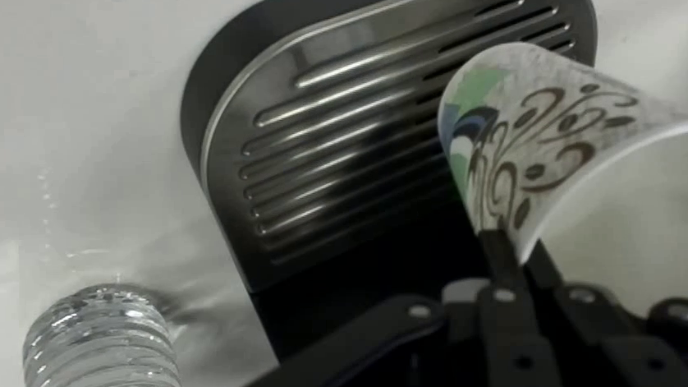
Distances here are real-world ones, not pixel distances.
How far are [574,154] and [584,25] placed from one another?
152 millimetres

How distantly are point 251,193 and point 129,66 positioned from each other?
6.9 centimetres

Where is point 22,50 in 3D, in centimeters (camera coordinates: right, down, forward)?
(-11.5, -5.1, 22.9)

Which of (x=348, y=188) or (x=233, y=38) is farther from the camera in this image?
(x=348, y=188)

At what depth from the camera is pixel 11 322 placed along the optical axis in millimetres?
294

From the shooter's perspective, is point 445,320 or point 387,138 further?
point 387,138

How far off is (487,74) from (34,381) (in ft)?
0.755

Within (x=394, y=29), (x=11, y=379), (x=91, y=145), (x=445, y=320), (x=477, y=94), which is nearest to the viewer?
(x=445, y=320)

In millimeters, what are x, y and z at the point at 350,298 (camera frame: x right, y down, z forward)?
(3, 50, 286)

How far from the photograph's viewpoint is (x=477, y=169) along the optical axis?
188 mm

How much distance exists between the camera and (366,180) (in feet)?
0.920

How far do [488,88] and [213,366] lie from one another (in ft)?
0.824

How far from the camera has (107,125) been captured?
25.7cm

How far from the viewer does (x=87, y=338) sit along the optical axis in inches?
10.80

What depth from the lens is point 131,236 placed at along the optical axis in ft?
0.963

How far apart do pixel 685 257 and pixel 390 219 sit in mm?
142

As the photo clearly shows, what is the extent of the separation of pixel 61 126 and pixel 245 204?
77mm

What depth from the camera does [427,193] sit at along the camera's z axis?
0.301 metres

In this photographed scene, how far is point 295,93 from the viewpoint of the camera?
238mm

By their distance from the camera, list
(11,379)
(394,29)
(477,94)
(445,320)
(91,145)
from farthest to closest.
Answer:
(11,379) > (91,145) > (394,29) > (477,94) > (445,320)

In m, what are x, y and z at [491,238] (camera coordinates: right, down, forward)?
(0.039, 0.012, 0.155)

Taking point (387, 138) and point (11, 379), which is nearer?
point (387, 138)

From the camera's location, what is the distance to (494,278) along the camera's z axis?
0.134 metres
